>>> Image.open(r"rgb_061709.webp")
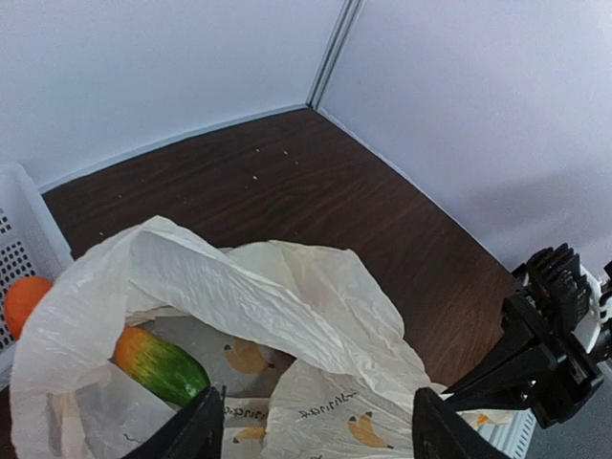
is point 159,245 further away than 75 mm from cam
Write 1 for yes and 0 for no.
1
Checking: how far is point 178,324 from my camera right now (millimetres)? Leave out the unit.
355
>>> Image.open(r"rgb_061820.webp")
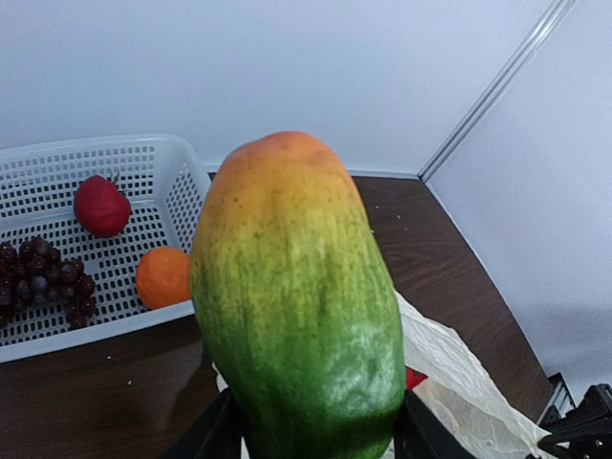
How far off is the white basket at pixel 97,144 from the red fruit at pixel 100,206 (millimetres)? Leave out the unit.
87
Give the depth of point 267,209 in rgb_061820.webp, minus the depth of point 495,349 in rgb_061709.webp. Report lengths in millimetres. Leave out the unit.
-113
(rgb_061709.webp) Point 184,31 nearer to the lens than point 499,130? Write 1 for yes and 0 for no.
1
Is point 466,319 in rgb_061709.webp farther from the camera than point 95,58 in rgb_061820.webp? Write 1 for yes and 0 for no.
1
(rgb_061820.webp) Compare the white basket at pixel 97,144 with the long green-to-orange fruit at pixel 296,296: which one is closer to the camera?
long green-to-orange fruit
